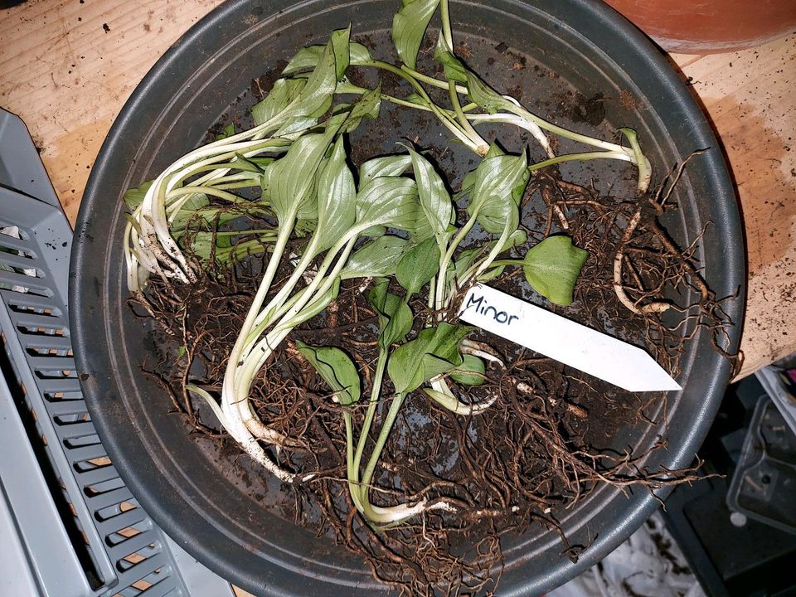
### Teleop here, how wide is the white plastic plant label so I can set the jaws in mm?
22

### Give an estimate of the overall length of the green leaf at [335, 198]. Report lengths in mm.
54

### Give an estimate of the overall length of the white plastic plant label. Report lengths in mm.
123

### From where this photo was taken, how far away is the green leaf at [335, 198] in mm?
342

